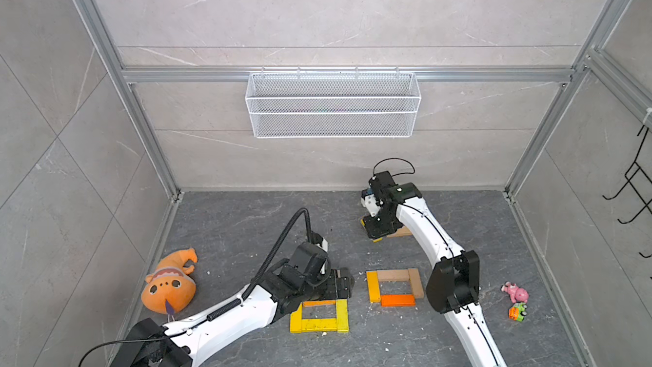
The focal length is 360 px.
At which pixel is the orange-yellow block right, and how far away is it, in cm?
(374, 287), 98.4 cm
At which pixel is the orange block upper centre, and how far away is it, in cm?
(395, 300), 96.6 cm
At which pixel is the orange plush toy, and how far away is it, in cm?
(170, 290), 88.4 cm
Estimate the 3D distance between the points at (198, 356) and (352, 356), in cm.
49.7
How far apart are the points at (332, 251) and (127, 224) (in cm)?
58.0
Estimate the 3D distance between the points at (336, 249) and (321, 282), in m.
0.390
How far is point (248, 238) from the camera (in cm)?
110.6
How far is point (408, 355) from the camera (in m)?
0.876
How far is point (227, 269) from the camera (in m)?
1.029
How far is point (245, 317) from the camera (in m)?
0.539
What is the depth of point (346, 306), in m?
0.945
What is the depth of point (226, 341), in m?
0.521
